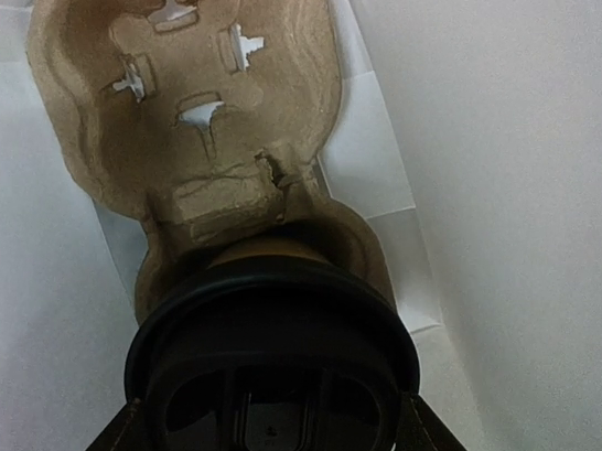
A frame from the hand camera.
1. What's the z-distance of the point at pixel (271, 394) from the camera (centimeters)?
I'd say 8.7 centimeters.
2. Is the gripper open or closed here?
Can't tell from this view
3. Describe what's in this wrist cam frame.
A brown molded pulp drink carrier lies on a pale surface between plain light-coloured sides, with a dark rounded black object covering its lower end at the bottom of the frame.
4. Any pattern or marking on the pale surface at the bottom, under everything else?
Yes, thin straight seam lines cross it, like the joints between tiles or panels.
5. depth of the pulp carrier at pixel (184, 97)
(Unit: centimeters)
Close to 13.0 centimeters.
